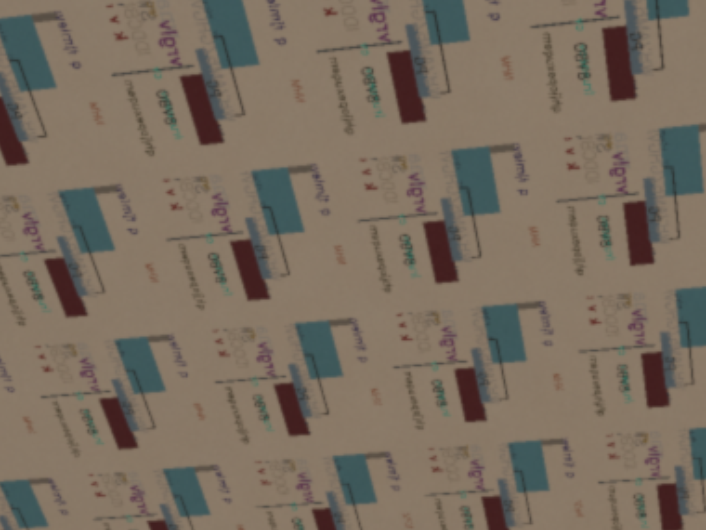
Point (612, 352) is at a depth of 18.0 in.
Point (651, 4) and point (465, 410) differ in depth, and the closer of them is point (651, 4).
Seen from the camera, point (619, 497) lies at a depth of 19.4 in.
Between point (612, 352) and point (619, 497), the distance is 2.2 in.
